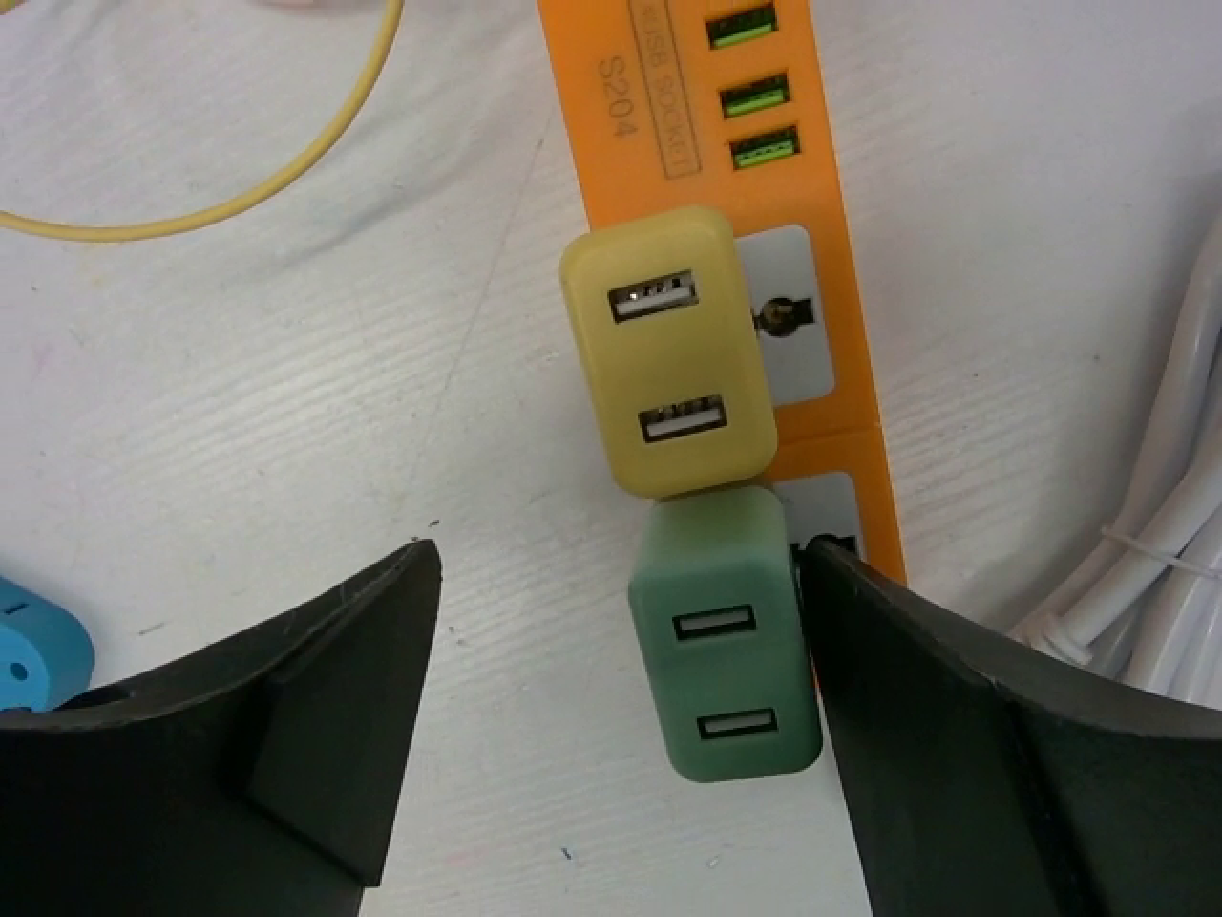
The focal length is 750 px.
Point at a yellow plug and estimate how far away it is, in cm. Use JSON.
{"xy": [669, 354], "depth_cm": 10.0}
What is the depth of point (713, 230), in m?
0.10
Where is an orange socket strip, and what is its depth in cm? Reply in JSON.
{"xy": [707, 96], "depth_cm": 12.4}
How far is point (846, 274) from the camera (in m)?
0.12
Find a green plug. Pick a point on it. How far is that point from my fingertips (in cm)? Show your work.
Where the fingertips would meet: pixel (619, 561), depth ≈ 14.9 cm
Green plug: pixel (726, 640), depth ≈ 11.0 cm
Ahead = object depth - fingertip depth = 11.0 - 14.9 = -3.9 cm
Right of the fingertips ≈ 1.6 cm
Down from the fingertips ≈ 0.7 cm
Straight-line distance = √(ahead² + right² + down²) = √((-3.9)² + 1.6² + 0.7²) = 4.3 cm
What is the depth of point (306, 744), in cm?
9.0
